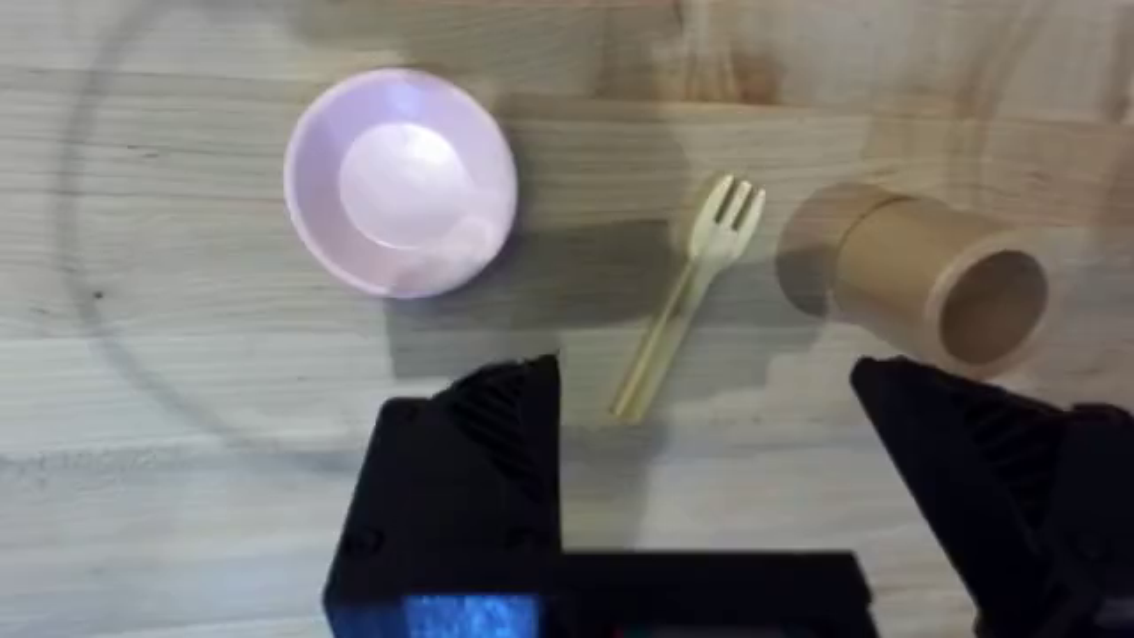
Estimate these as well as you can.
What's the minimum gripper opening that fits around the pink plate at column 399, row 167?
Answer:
Edge to edge, the pink plate at column 399, row 167 spans 79 millimeters.
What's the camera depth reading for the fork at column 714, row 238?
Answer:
Along the camera's viewing axis, the fork at column 714, row 238 is 266 millimeters out.
